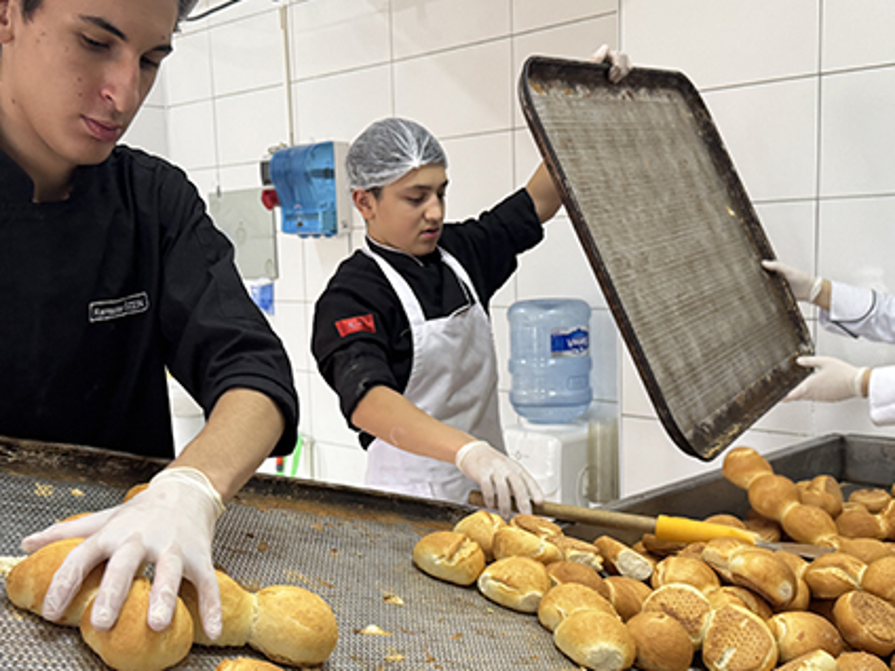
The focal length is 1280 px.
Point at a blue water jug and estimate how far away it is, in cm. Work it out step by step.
Position in the image: (549, 359)
Endpoints: (549, 300), (549, 420)
Apparent span = 420 − 300 = 120 px
Physical span ≈ 34.0 cm
Distance from the camera = focal length × physical span / apparent span = 1280 × 34.0 / 120 = 362.7 cm
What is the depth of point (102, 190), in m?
1.699
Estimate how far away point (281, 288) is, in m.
4.685
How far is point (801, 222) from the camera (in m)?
2.924
